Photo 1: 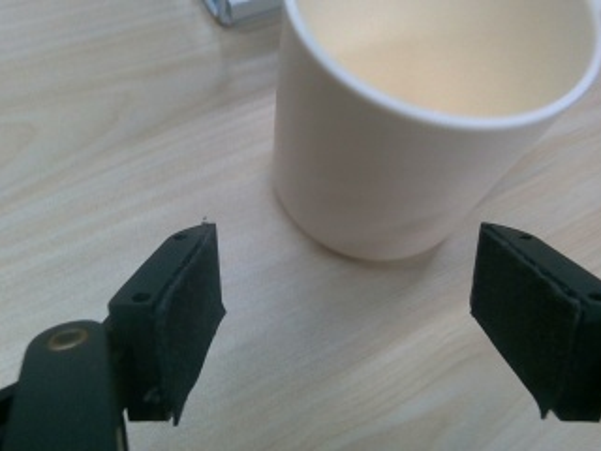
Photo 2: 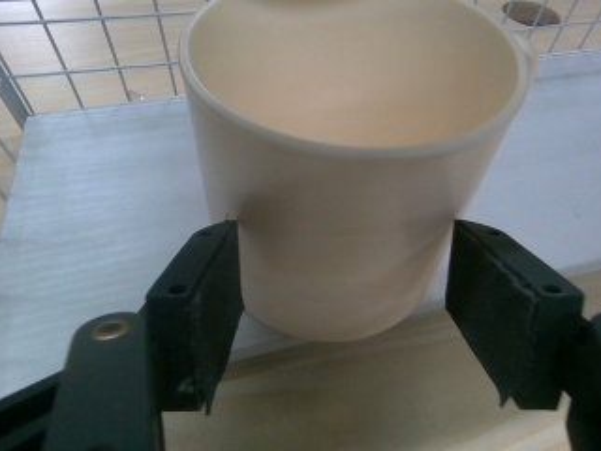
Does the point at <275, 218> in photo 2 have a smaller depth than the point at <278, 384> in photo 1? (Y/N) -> Y.
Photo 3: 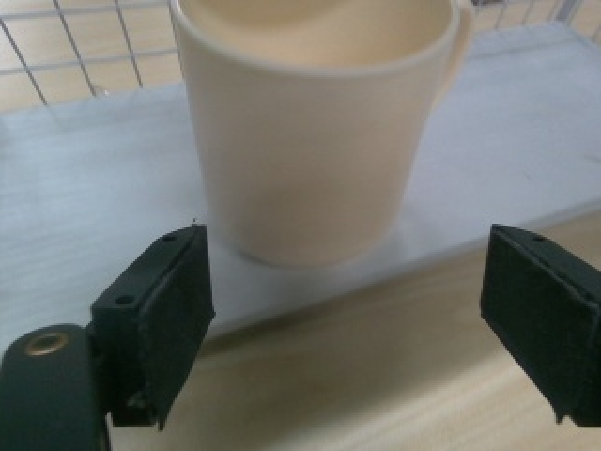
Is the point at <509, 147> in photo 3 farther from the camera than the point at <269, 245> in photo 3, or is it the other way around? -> The point at <509, 147> in photo 3.
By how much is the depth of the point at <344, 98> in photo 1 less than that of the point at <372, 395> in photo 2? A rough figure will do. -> 0.05 m.
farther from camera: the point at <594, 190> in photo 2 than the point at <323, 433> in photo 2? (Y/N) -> Y.
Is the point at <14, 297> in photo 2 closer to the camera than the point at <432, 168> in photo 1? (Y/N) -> N.
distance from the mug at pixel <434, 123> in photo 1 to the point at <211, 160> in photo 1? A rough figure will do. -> ~0.11 m.
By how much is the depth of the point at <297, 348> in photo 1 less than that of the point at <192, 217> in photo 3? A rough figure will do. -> 0.03 m.
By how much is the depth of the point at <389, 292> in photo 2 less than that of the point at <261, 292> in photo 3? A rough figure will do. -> 0.04 m.
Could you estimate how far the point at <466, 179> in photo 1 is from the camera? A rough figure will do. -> ~0.11 m.
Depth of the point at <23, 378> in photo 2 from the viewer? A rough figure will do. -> ~0.13 m.
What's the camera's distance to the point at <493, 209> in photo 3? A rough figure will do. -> ~0.19 m.
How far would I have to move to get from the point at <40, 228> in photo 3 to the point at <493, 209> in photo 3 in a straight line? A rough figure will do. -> ~0.20 m.
